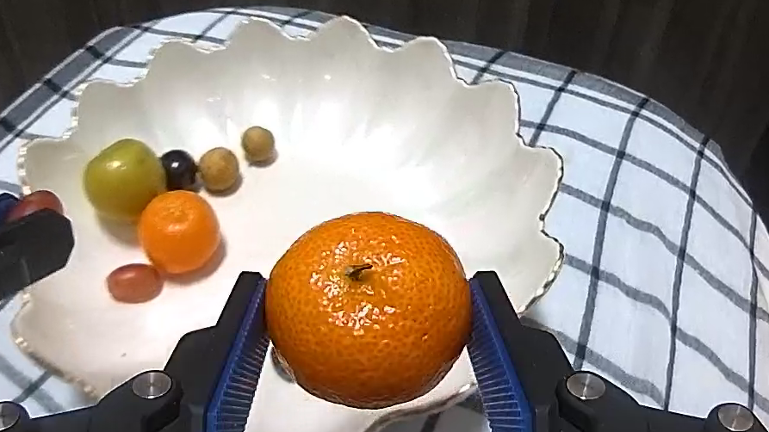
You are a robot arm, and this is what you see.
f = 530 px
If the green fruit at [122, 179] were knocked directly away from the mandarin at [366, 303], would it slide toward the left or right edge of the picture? left
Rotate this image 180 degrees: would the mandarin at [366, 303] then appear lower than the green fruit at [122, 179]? no
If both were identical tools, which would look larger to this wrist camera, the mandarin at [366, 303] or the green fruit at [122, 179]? the mandarin
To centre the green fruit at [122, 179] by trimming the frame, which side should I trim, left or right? right
